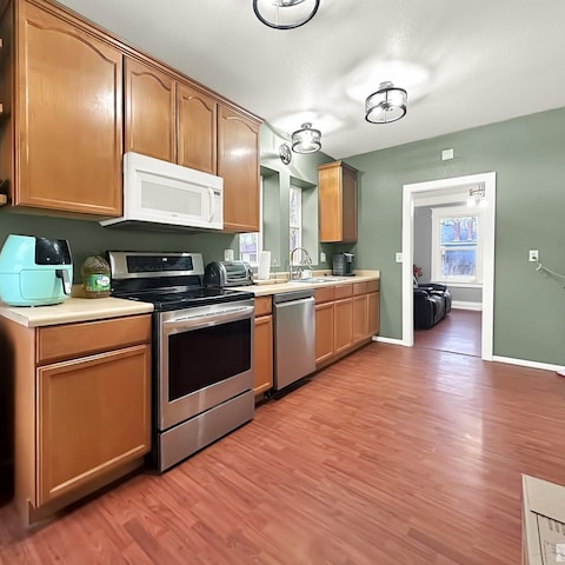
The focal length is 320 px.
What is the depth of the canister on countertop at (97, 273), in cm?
189.9
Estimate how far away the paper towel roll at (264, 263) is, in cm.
322.9
